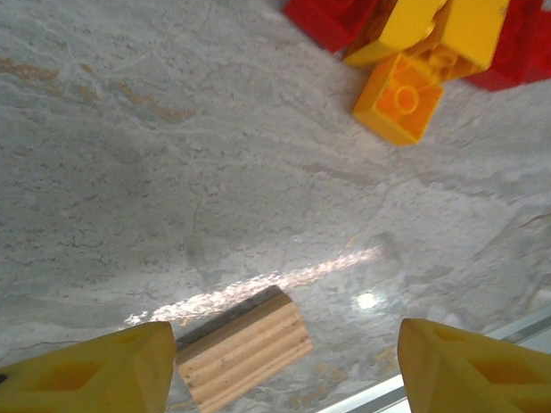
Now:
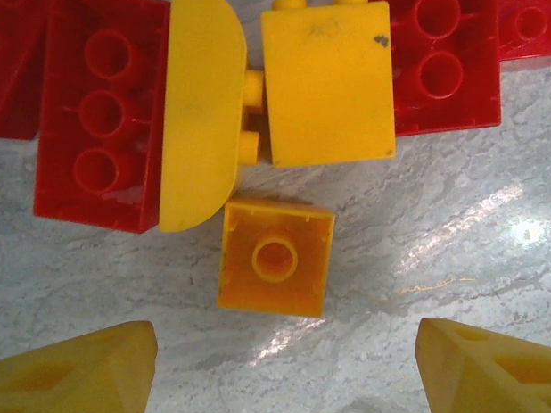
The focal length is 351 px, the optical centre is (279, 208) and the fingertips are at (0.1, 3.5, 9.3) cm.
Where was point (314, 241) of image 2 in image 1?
[429, 100]
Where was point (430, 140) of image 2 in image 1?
[470, 92]
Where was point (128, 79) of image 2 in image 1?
out of view
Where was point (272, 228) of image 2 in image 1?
[411, 81]
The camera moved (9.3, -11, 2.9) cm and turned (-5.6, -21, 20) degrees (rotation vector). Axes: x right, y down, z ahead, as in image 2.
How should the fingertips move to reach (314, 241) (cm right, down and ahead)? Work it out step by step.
Same point in image 1: (429, 100)
Lens distortion: small
Without the rotation = (429, 100) rotated by (5.6, 21, -20) degrees = (555, -58)
Shift in y = -58 - 241 = -299 px
Pixels from centre = -58 - 208 = -266 px
Depth = (focal length * move down - pixels from centre * move ahead) / shift = (351 * (-11) - (-266) * 2.9) / (-299) = (-3861 - (-771.4)) / (-299) = -3089.6 / (-299) = 10.3 cm
Right of the camera = (x - centre x) * depth / focal length = (314 - 279) * 10.3 / 351 = 1.0 cm
Down from the camera = (y - centre y) * depth / focal length = (241 - 208) * 10.3 / 351 = 1.0 cm
Offset = (right, down, depth) - fingertips = (1.0, 1.0, 10.3) - (0.1, 3.5, 9.3) = (0.9, -2.5, 1.0) cm
Between the fingers? no
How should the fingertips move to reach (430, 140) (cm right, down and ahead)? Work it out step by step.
Same point in image 1: (470, 92)
Lens distortion: small
Without the rotation = (470, 92) rotated by (5.6, 21, -20) degrees = (617, -103)
Shift in y = -103 - 140 = -243 px
Pixels from centre = -103 - 208 = -311 px
Depth = (focal length * move down - pixels from centre * move ahead) / shift = (351 * (-11) - (-311) * 2.9) / (-243) = (-3861 - (-901.9)) / (-243) = -2959.1 / (-243) = 12.2 cm
Right of the camera = (x - centre x) * depth / focal length = (430 - 279) * 12.2 / 351 = 5.2 cm
Down from the camera = (y - centre y) * depth / focal length = (140 - 208) * 12.2 / 351 = -2.4 cm
Offset = (right, down, depth) - fingertips = (5.2, -2.4, 12.2) - (0.1, 3.5, 9.3) = (5.1, -5.9, 2.9) cm
Between the fingers? no
